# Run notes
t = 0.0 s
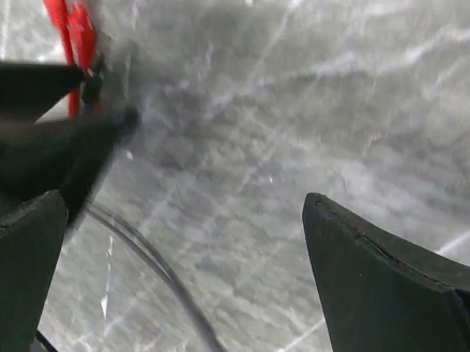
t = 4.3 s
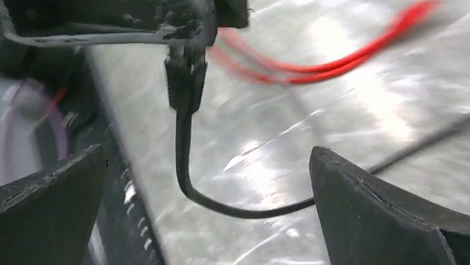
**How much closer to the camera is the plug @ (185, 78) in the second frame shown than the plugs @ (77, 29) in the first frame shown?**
4.3 inches

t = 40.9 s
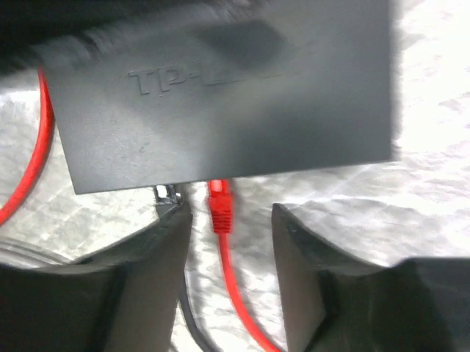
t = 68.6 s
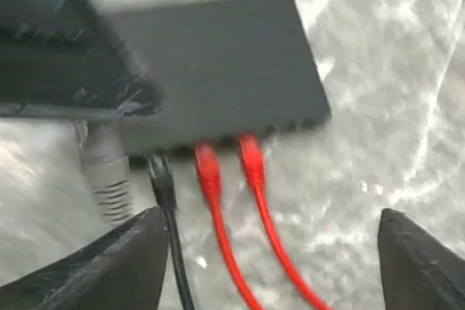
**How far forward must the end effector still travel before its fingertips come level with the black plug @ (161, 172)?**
Approx. 4.8 inches

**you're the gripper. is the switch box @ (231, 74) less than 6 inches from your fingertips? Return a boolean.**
False

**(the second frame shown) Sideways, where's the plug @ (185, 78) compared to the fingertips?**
Left: 0.3 inches

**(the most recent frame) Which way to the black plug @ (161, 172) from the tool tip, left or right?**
Left

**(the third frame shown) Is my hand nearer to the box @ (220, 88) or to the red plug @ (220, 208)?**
The red plug

